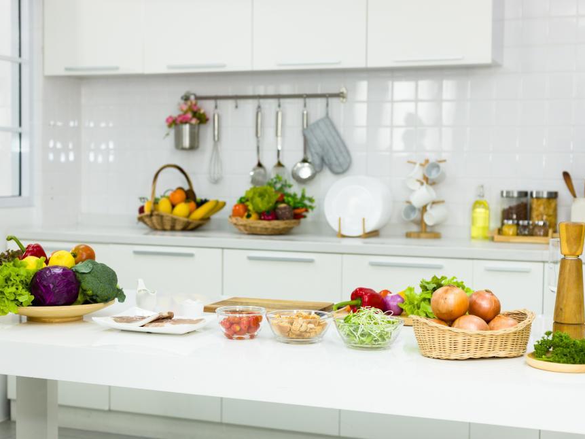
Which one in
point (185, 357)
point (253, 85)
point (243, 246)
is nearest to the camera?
point (185, 357)

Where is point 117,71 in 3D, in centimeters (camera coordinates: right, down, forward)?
(-98, -83, 418)

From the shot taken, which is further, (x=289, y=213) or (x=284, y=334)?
(x=289, y=213)

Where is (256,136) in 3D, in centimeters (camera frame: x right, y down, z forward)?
(-21, -48, 433)

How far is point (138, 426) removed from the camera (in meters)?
3.71

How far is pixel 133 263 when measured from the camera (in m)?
3.80

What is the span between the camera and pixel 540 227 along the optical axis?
12.1 ft

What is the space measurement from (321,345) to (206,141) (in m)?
2.87

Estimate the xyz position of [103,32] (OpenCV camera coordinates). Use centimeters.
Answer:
(-105, -105, 418)

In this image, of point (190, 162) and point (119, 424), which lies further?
point (190, 162)

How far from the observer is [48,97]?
4299mm

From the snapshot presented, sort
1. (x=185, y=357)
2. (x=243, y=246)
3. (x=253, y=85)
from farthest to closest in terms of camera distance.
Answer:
(x=253, y=85), (x=243, y=246), (x=185, y=357)

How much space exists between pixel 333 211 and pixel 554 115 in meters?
1.23

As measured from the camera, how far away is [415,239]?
382 centimetres

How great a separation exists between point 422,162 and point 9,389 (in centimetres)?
249

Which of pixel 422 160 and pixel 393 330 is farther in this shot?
pixel 422 160

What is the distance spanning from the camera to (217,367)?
5.07 ft

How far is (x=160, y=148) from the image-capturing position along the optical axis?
178 inches

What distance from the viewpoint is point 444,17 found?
361 cm

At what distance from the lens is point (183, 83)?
4.44 meters

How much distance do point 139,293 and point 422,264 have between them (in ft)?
5.37

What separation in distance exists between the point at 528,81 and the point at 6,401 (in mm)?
3196

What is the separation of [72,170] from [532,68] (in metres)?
2.72
